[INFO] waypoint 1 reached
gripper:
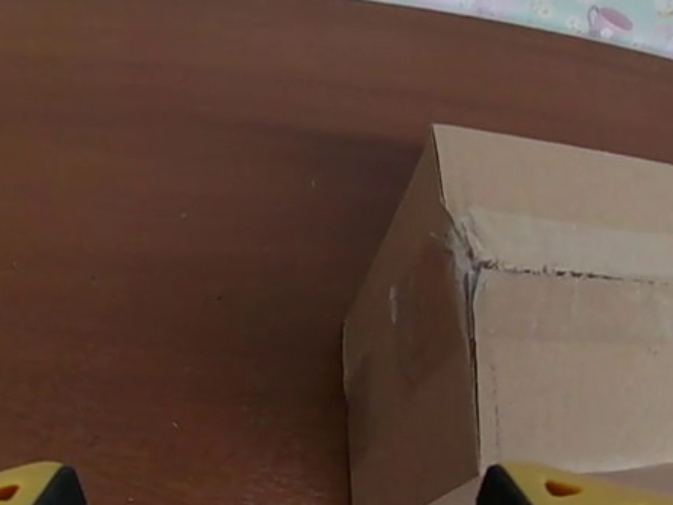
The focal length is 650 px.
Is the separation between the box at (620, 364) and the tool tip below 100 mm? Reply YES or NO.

NO.

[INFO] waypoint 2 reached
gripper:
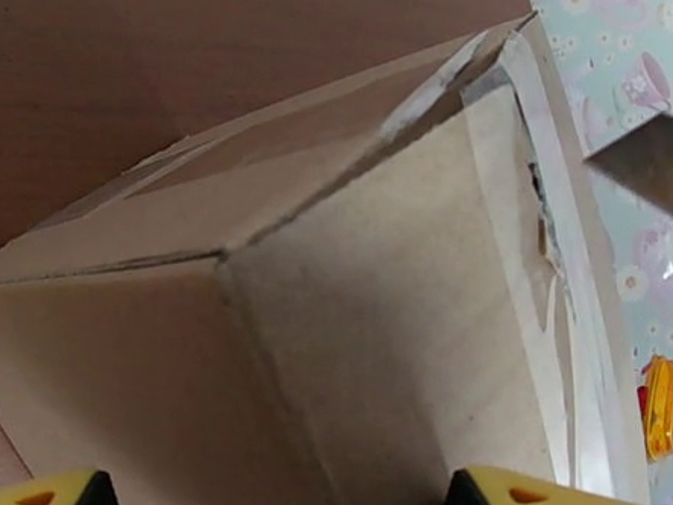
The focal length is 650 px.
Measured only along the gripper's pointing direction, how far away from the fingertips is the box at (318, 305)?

It's 7 mm.

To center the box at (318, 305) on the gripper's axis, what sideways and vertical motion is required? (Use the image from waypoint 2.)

Shift it 2 mm right and 32 mm up.

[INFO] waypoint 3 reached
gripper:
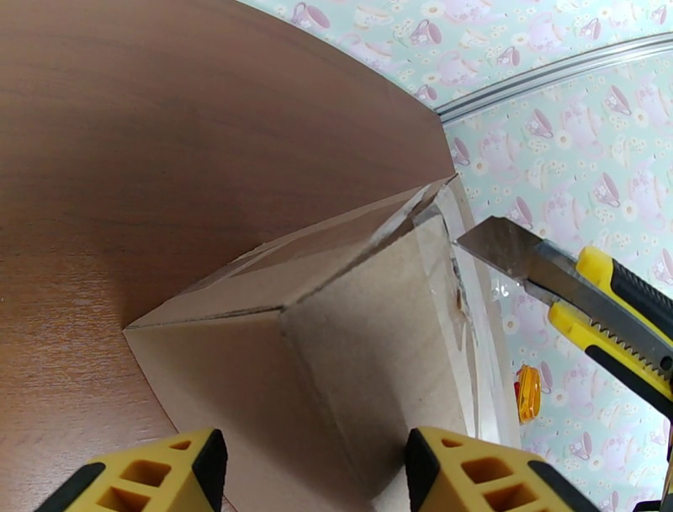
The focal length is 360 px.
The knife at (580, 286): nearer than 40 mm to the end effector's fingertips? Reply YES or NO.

NO.

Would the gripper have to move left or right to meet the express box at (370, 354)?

The express box at (370, 354)? right.

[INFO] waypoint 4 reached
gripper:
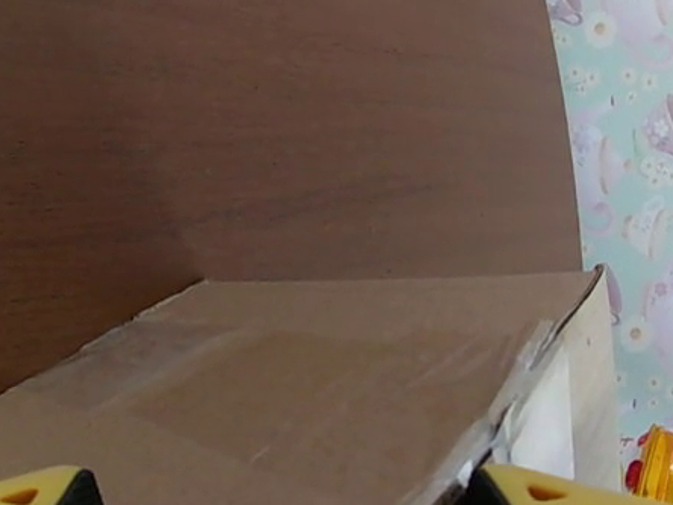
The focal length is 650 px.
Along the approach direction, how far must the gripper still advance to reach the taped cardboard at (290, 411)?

The taped cardboard at (290, 411): 34 mm.

